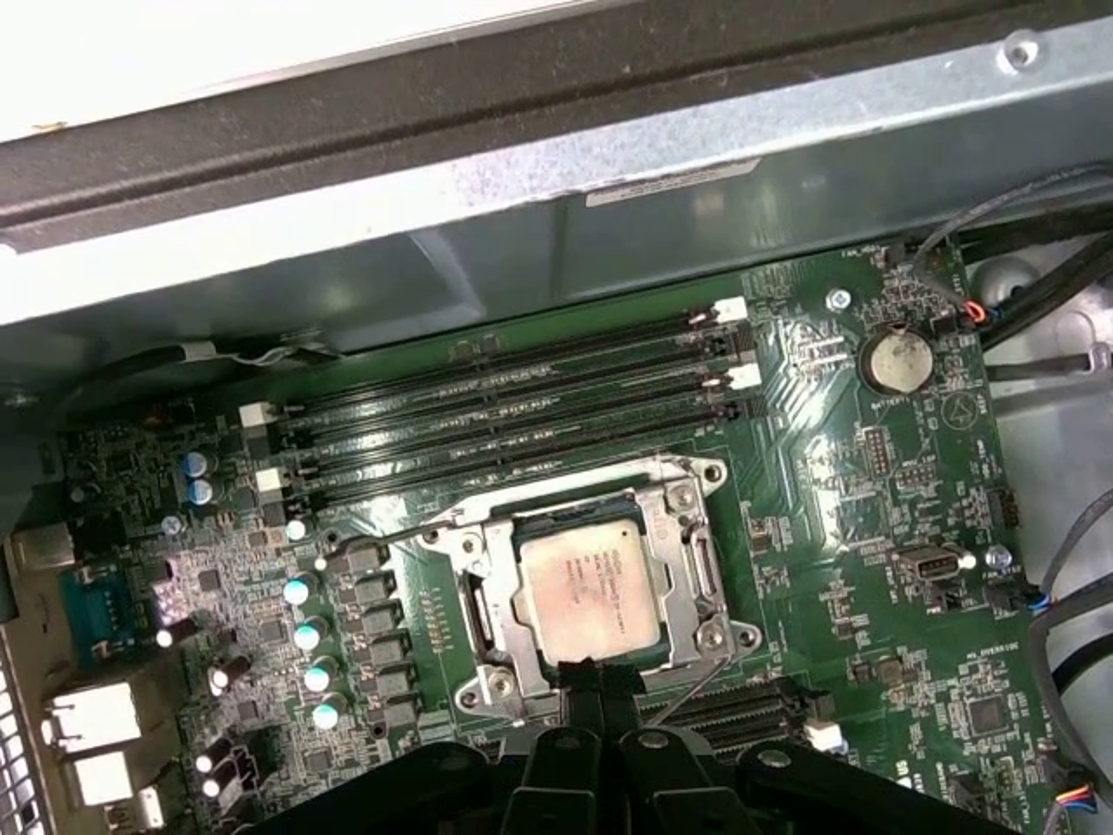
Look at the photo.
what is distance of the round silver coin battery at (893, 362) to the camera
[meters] approx. 0.219 m
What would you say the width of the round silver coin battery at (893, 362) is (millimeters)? approx. 24 mm
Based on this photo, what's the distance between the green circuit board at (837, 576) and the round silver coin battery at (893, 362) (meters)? approx. 0.072 m
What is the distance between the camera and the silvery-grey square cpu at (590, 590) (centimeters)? approx. 21.8 cm
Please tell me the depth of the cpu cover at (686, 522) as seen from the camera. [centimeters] approx. 22.2 cm
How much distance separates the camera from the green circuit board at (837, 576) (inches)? approx. 8.9 in
